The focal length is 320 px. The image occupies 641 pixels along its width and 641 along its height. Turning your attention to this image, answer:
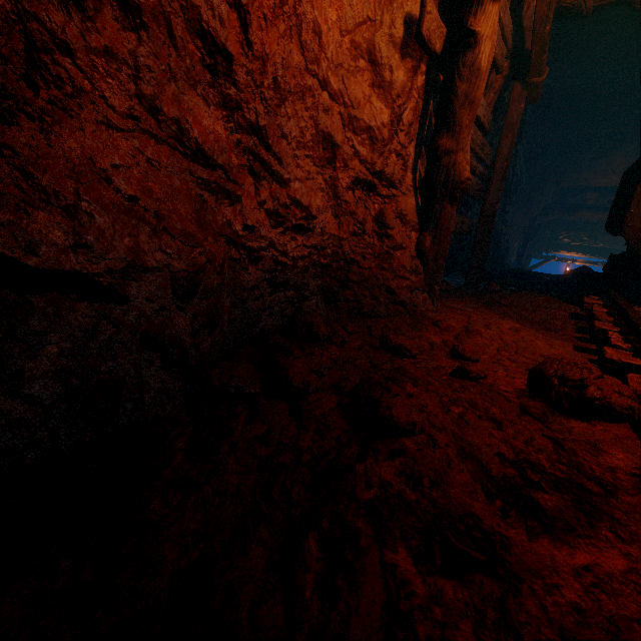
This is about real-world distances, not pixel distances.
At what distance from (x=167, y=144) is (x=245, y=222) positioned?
25.6 inches

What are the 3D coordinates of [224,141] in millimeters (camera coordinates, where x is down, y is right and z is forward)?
(-964, -516, 1728)

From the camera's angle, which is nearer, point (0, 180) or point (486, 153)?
point (0, 180)

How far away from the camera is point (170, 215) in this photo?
58.2 inches

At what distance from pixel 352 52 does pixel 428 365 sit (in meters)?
2.22

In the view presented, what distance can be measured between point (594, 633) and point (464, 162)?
2.94 metres

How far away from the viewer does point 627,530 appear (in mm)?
781

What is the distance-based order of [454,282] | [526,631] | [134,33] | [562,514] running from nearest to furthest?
[526,631], [562,514], [134,33], [454,282]

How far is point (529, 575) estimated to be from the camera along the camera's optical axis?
691 mm

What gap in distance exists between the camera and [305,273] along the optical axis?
2.60m

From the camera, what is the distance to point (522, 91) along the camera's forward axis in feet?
14.7

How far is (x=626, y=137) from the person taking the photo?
837cm

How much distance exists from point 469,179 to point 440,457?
98.7 inches

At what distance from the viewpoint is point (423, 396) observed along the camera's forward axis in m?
1.44

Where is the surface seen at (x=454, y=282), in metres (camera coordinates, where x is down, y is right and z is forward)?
(-0.66, 2.34, 5.61)

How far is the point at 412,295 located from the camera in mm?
2984

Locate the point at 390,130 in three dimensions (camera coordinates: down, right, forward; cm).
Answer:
(-154, 57, 261)

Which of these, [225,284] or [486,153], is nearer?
[225,284]

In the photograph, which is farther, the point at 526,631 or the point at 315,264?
the point at 315,264

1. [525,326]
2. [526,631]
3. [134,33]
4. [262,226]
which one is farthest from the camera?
[525,326]

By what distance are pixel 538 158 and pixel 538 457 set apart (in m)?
11.2

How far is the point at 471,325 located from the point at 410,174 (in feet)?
4.68

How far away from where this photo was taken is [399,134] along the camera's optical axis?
2662 millimetres
